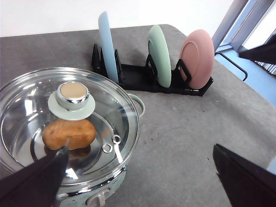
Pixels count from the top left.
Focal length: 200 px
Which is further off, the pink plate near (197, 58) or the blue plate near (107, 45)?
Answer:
The pink plate, by depth.
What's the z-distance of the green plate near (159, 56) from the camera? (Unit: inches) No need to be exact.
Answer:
Looks like 22 inches.
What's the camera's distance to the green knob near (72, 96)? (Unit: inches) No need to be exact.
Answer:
It's about 12 inches away.
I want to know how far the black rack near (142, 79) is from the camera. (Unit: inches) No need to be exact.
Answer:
27 inches, roughly.
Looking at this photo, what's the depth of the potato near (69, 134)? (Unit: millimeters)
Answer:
Looks like 357 millimeters.
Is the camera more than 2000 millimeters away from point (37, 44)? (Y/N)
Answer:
N
